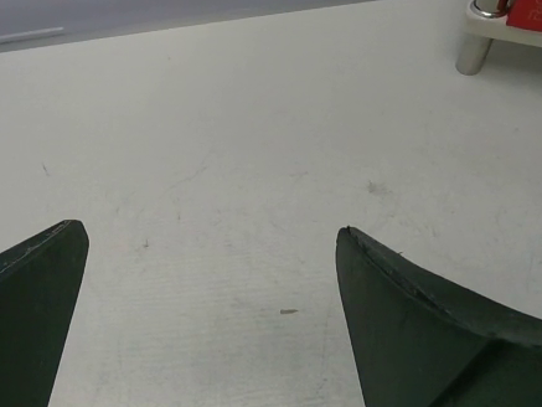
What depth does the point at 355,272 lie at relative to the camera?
0.432ft

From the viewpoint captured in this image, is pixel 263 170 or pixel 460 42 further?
pixel 460 42

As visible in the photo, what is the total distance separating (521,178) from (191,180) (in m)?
0.271

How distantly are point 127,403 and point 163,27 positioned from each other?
0.422 metres

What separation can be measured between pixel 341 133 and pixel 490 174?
0.126 m

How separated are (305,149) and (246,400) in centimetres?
21.5

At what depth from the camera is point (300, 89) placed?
47.8 centimetres

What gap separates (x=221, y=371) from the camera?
0.329 m

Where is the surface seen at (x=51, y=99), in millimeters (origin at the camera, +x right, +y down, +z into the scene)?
(-229, -108, 484)

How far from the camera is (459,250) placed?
376 mm

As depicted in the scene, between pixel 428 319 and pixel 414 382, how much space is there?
14 mm

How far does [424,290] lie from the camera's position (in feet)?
0.318

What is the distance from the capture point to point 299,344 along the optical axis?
1.111 feet

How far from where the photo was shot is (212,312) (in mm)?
352

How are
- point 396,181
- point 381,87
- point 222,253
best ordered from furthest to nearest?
point 381,87 → point 396,181 → point 222,253

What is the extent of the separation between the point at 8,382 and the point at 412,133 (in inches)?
15.81

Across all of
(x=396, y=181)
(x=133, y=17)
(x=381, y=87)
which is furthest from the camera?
(x=133, y=17)

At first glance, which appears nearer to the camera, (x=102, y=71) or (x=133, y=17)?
(x=102, y=71)

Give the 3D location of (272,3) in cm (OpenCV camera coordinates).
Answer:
(0.1, -24.3, 58.3)

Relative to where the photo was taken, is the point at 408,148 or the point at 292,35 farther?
the point at 292,35

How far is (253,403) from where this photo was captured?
31.7 cm

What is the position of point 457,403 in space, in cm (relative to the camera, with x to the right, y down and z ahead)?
(2.8, 3.0, 7.7)

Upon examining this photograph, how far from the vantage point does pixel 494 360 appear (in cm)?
6.6
